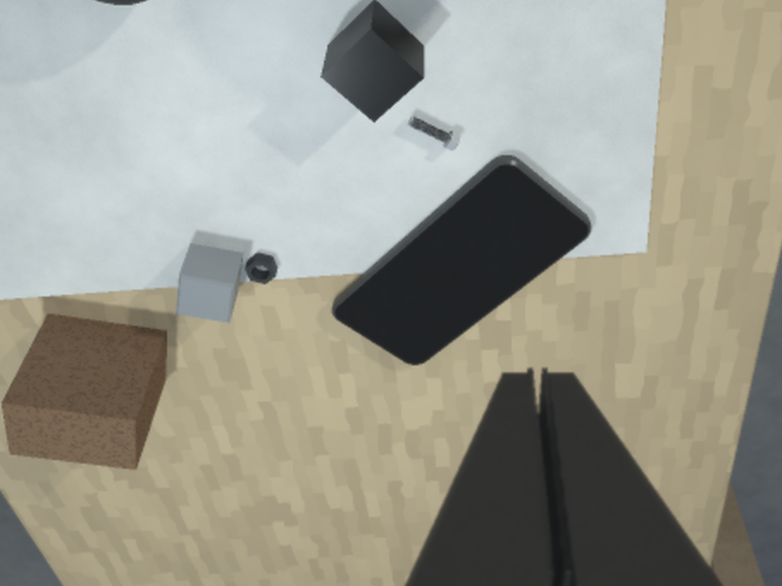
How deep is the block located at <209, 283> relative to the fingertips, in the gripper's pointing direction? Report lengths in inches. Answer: approximately 11.2 in
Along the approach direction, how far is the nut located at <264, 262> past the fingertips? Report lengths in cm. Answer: approximately 30.8 cm
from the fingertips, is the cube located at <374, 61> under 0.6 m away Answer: yep
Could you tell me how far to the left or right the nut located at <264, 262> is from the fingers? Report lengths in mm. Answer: left 116 mm
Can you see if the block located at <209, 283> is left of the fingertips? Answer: yep
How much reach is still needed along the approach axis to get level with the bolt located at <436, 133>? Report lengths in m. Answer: approximately 0.311 m
